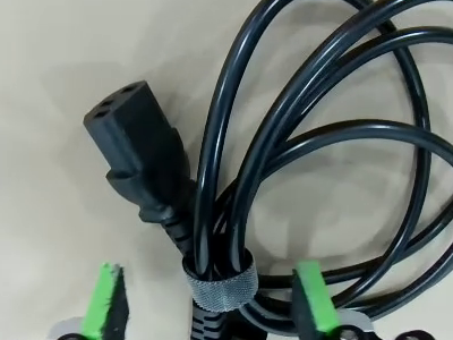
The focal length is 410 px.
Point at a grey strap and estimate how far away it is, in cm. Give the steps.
Position in the image: (220, 283)
Endpoints: (191, 291), (257, 284)
Size in pixels = √((257 - 191)² + (291 - 284)²) = 66 px
Real size ≈ 2.2 cm
Distance = focal length × real size / size in pixels = 410 × 2.2 / 66 = 13.7 cm
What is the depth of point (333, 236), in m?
0.16
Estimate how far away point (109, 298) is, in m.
0.12
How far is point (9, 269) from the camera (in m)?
0.15
